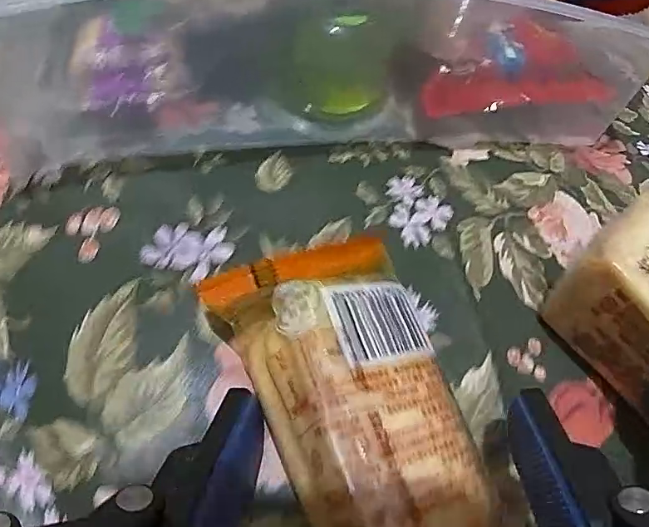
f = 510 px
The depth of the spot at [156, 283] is 14.7 cm.
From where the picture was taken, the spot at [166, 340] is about 13.7 cm away.
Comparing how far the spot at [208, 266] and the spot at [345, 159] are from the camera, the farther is the spot at [345, 159].
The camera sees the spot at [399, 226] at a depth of 16.5 cm.
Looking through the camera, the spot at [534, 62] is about 16.3 cm away.
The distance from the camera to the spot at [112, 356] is 13.4 cm.
